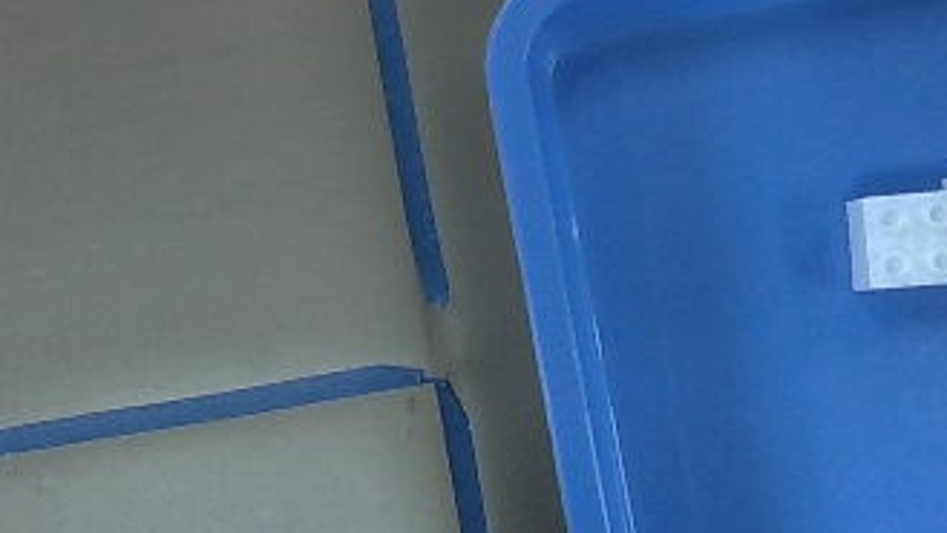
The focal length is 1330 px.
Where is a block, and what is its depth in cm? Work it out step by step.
Position in the image: (902, 234)
Opposite edges: (902, 194), (910, 286)
Apparent size = √((910 − 902)² + (286 − 194)²) = 92 px
Actual size ≈ 3.2 cm
Depth = focal length × actual size ÷ apparent size = 1330 × 3.2 ÷ 92 = 46.3 cm
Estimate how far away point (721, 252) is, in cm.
48.7
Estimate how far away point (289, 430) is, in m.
0.501
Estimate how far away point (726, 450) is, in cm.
48.7
